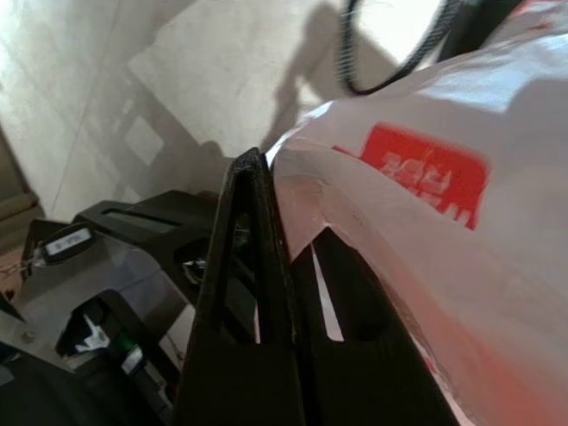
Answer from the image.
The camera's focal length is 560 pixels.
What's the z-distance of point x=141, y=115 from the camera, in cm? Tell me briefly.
From the lens, point x=141, y=115 is about 81.2 cm away.
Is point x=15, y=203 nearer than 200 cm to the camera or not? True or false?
True.
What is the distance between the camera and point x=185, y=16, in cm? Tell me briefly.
The scene depth at point x=185, y=16 is 70.8 cm.
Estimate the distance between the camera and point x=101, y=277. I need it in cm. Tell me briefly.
The z-distance from the camera to point x=101, y=277 is 57.3 cm.
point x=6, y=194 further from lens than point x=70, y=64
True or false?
True.
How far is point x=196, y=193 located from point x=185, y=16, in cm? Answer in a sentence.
The actual distance between point x=196, y=193 and point x=185, y=16 is close to 24.5 cm.
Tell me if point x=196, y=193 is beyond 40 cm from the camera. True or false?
True.
